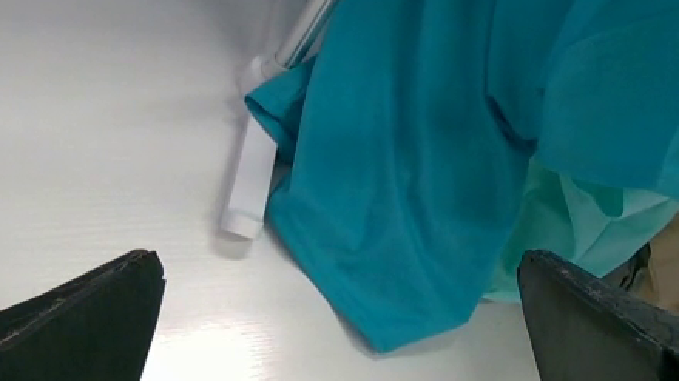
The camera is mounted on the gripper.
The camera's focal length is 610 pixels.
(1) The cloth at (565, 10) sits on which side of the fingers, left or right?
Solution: right
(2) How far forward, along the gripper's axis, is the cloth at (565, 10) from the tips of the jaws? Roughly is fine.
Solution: approx. 33 centimeters
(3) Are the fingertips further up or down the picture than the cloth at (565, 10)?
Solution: down
